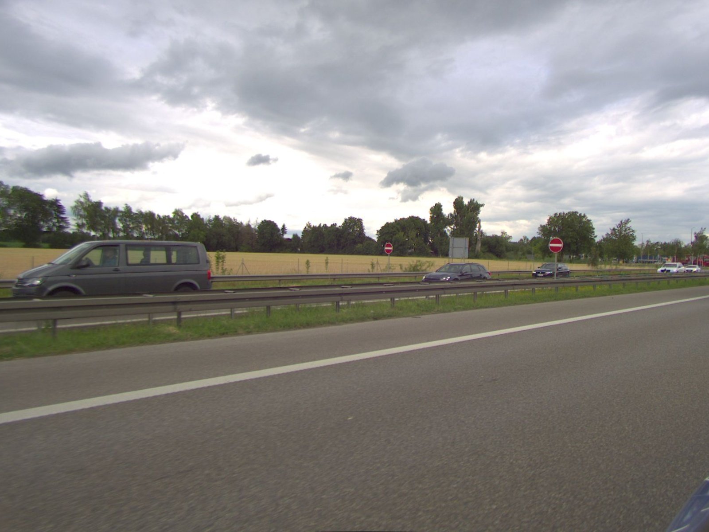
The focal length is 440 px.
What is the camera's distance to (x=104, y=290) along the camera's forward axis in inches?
458

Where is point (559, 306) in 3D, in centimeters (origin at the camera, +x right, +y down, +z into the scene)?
(672, 127, 1422)

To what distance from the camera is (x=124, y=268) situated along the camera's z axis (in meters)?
12.0

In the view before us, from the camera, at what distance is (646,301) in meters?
16.4

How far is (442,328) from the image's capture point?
9408mm

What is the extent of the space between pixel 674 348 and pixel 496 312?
511 centimetres

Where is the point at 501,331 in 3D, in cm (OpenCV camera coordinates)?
(312, 132, 921)

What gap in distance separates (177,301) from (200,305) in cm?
42

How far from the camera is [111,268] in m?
11.8

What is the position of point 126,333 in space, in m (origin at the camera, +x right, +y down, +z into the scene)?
(-4.02, 1.15, 7.93)

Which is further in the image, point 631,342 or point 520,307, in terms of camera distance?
point 520,307

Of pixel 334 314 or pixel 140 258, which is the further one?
pixel 140 258

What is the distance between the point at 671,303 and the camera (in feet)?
51.2

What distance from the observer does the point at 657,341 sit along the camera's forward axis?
8193mm

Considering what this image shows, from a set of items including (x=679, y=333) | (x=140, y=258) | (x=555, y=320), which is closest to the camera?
(x=679, y=333)

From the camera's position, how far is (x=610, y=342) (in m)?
8.10

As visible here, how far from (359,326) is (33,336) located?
5.95 meters

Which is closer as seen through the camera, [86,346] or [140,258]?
[86,346]

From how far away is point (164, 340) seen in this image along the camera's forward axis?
309 inches

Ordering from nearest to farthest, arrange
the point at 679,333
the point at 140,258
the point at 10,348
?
1. the point at 10,348
2. the point at 679,333
3. the point at 140,258

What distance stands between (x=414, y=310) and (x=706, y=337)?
652cm

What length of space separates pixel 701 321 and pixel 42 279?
16677mm

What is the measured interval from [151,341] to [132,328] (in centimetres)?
86
